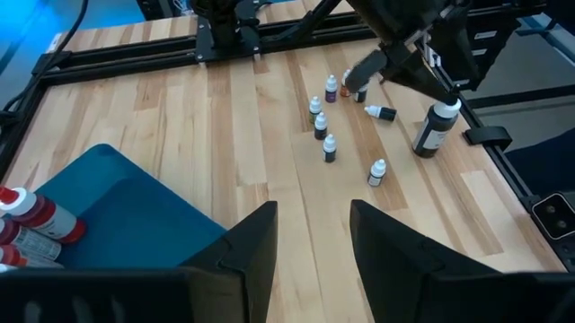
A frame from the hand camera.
Aligning the TCP with the small white-capped bottle @ <378, 167> requires a shift to the right.
The fingertips would draw level with the small white-capped bottle @ <378, 167> after a forward move of 24.8 cm.
